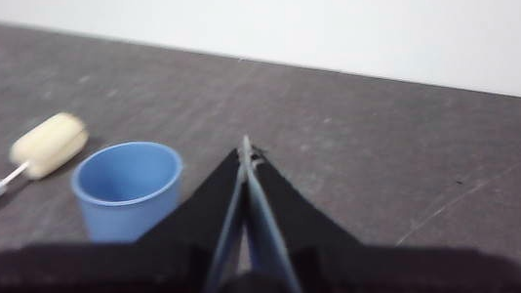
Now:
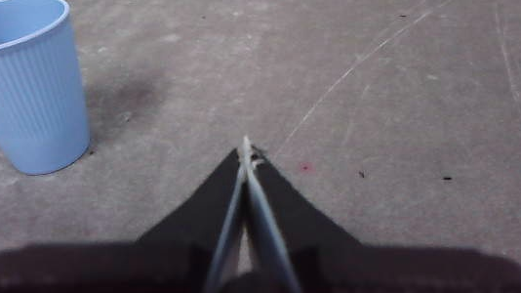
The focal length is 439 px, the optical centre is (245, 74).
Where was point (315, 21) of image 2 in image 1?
[375, 173]
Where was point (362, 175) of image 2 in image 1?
out of view
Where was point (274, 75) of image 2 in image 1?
hidden
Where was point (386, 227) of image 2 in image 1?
out of view
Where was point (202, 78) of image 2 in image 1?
hidden
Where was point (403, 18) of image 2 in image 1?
[459, 186]
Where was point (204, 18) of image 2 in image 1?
[274, 147]
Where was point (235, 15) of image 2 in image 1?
[302, 149]
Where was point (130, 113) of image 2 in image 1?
hidden
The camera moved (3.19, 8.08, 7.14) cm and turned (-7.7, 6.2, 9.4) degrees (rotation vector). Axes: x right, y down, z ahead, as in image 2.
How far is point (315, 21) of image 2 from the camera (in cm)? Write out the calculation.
Match in image 1: (375, 173)
Lens distortion: small
With the camera's turn undone = (375, 173) rotated by (7.7, -6.2, -9.4) degrees = (332, 93)
Disparity in y = 93 - 21 = 72 px
Pixels from centre = 93 - 74 = 19 px
Depth = (focal length * move down - pixels from centre * move ahead) / disparity = (439 * 8.08 - 19 * 7.14) / 72 = (3547.12 - 135.66) / 72 = 3411.46 / 72 = 47.4 cm
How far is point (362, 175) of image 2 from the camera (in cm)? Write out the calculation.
Match in image 1: out of view, so can't triangulate
Depth ≈ 28.8 cm
